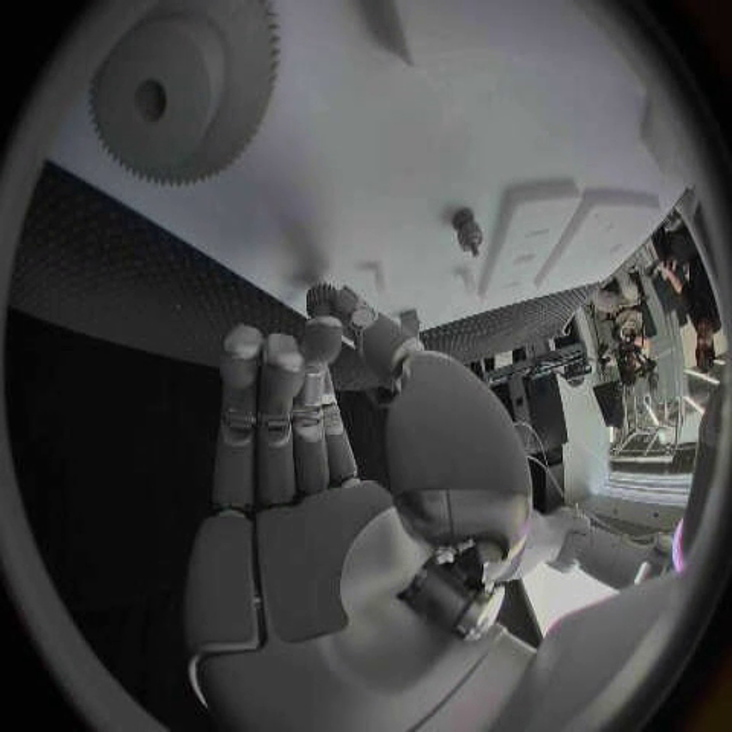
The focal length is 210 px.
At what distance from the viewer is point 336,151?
62mm

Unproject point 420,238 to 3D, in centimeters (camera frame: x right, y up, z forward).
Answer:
(3.6, 6.1, 11.0)

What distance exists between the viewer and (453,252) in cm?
12.3

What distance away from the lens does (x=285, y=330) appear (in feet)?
0.65

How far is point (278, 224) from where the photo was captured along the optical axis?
0.287ft

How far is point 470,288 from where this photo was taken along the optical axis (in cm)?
14.4

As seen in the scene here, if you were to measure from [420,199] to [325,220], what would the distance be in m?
0.05

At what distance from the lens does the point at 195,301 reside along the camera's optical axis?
0.12m

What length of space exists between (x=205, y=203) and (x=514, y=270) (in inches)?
8.19

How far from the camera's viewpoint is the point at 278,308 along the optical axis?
0.16 metres

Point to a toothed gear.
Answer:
(183,84)

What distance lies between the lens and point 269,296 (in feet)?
0.47

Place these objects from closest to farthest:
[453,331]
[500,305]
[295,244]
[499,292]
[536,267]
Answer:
[295,244] → [536,267] → [499,292] → [500,305] → [453,331]

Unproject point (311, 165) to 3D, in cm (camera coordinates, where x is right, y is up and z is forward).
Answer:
(-1.9, 6.3, 6.5)

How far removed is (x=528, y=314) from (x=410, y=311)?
0.730 feet

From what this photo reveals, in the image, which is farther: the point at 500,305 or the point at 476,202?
the point at 500,305

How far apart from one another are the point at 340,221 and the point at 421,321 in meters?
0.16

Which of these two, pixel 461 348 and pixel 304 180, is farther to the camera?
pixel 461 348
